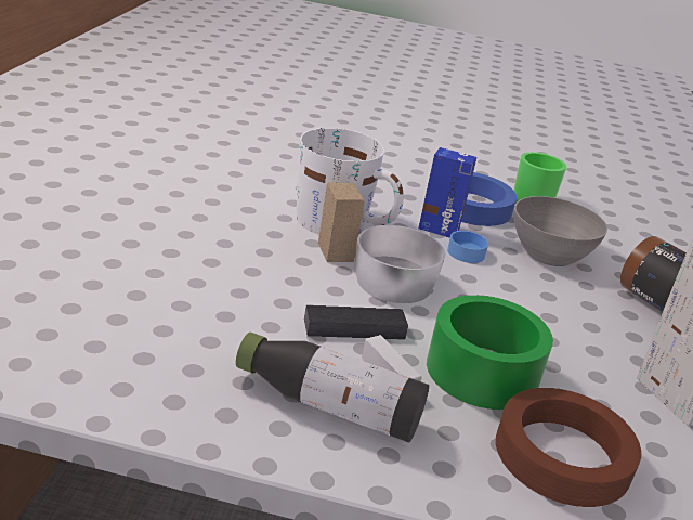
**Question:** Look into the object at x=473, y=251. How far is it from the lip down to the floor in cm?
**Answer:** 1.3

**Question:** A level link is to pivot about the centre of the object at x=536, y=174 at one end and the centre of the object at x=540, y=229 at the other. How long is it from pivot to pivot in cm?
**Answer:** 13.4

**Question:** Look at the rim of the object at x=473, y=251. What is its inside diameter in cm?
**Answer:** 3.9

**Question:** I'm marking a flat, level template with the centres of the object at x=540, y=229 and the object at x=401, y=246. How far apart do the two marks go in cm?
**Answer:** 21.0

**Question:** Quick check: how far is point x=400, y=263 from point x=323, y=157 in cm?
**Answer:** 13.3

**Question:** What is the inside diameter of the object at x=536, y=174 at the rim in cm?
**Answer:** 4.7

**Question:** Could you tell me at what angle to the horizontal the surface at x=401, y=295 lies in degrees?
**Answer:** 78

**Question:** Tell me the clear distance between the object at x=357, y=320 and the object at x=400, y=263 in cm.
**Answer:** 3.0

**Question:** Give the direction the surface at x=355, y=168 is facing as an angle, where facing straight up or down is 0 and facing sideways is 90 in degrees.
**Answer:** 89

